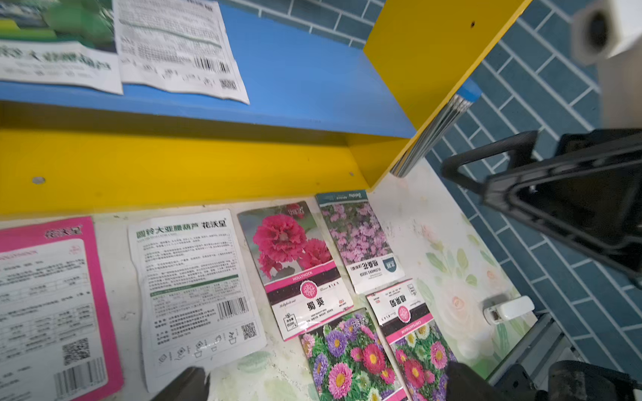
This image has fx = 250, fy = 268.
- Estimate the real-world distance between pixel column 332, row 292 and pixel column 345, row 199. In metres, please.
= 0.169
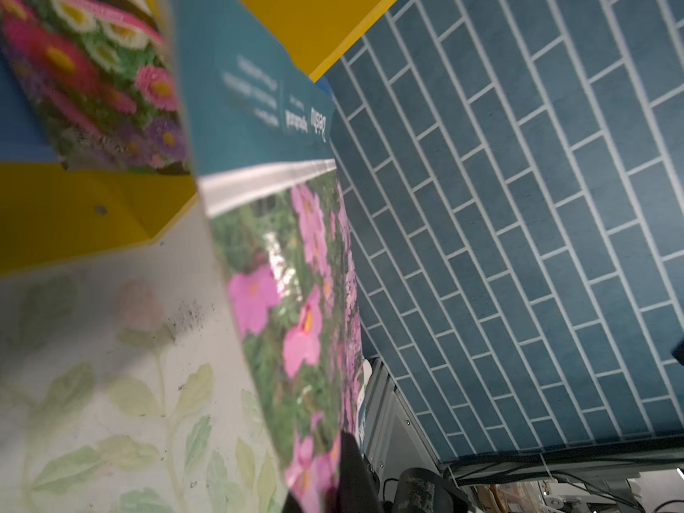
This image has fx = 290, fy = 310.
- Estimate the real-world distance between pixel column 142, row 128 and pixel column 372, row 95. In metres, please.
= 0.400
